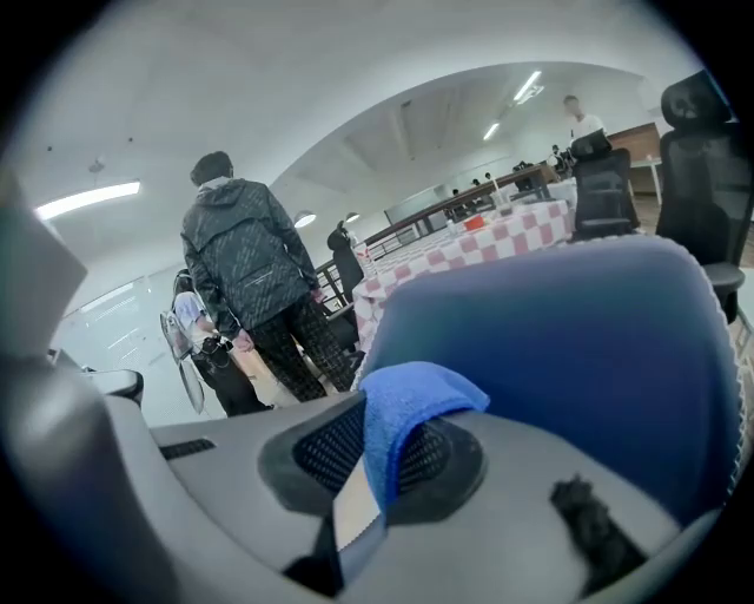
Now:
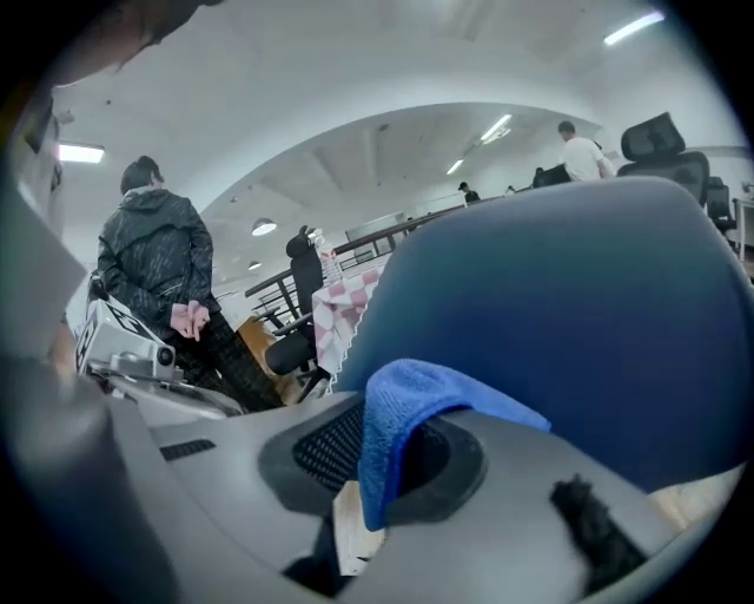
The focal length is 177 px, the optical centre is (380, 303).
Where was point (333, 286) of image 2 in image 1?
[369, 281]
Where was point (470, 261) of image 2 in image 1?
[421, 317]
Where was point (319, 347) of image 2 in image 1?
[361, 334]
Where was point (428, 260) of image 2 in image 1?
[400, 310]
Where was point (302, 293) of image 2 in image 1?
[345, 281]
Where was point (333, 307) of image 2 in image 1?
[371, 300]
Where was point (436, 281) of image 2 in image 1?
[404, 326]
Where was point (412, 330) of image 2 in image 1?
[392, 353]
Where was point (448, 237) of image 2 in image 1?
[412, 296]
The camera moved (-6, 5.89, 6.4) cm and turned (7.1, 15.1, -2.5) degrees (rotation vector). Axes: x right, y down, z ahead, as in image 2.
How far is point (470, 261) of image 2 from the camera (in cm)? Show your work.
In image 1: (421, 317)
Lens distortion: too large to triangulate
Depth by eye ≈ 9.9 cm
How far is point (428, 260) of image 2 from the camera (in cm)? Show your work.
In image 1: (400, 310)
Lens distortion: small
Without the rotation = (400, 310) rotated by (-7.1, -15.1, 2.5) degrees = (352, 332)
Disparity in x = 352 − 428 = -76 px
Pixels from centre = 352 − 380 = -28 px
Depth = (focal length × move right − pixels from centre × move ahead) ÷ disparity = (177 × (-6) − (-28) × 6.4) ÷ (-76) = (-1062 − (-179.2)) ÷ (-76) = -882.8 ÷ (-76) = 11.6 cm
